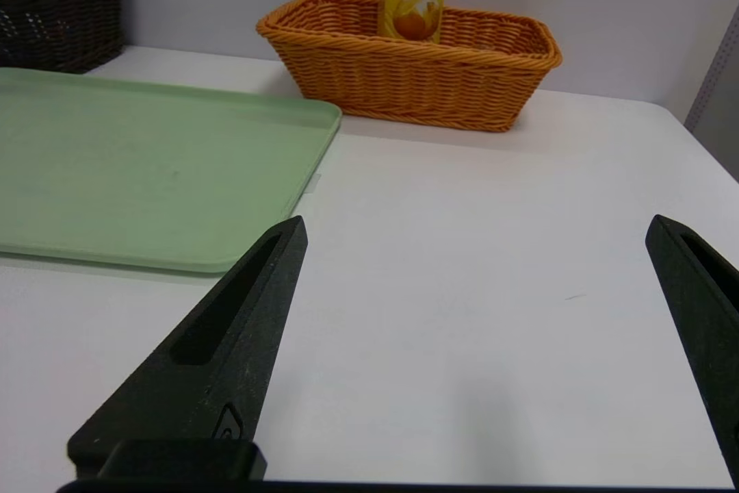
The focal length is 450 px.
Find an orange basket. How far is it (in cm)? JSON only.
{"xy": [458, 83], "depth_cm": 42.6}
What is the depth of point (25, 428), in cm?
19.1
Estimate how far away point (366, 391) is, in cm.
22.0
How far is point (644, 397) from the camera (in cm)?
23.2
